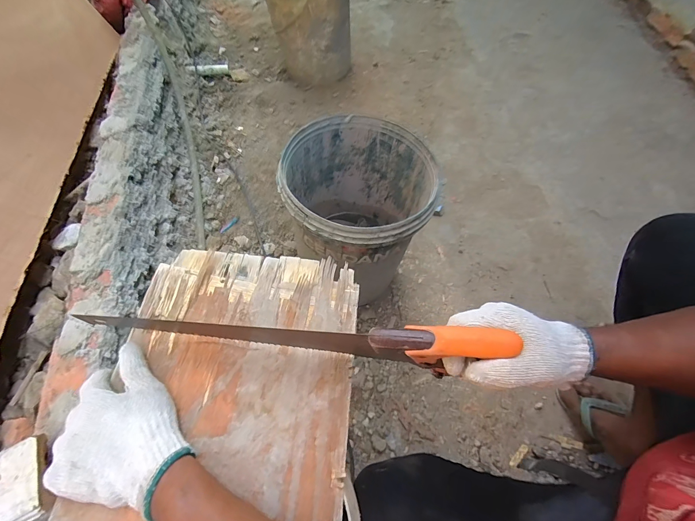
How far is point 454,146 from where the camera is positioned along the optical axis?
1143mm

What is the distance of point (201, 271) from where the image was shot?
486 mm

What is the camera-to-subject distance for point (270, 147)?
1117 millimetres

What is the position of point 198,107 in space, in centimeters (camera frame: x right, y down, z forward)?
(-59.0, -60.8, 128.0)

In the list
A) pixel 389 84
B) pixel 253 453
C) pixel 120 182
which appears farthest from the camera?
pixel 389 84

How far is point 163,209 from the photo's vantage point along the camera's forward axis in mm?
900

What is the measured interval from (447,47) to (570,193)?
91.5cm

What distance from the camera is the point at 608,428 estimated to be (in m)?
0.646

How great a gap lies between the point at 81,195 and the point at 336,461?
34.44 inches

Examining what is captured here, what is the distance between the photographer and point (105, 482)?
1.058 feet

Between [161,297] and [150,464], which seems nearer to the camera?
[150,464]

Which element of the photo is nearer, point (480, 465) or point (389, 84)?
point (480, 465)

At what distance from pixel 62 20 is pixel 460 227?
1330mm

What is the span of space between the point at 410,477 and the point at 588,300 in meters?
0.691

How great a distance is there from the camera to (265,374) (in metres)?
0.415

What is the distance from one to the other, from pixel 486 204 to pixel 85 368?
1.056m

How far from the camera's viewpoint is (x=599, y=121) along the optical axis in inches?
40.34

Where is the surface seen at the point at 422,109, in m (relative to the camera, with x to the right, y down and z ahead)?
(0.296, -0.595, 1.276)

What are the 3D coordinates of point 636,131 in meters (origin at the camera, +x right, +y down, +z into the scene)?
(0.876, -0.393, 0.982)

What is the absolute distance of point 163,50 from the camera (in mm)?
1105

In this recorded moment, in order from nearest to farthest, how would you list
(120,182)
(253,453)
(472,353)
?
(472,353) → (253,453) → (120,182)

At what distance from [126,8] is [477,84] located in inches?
52.10

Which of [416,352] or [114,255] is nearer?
[416,352]
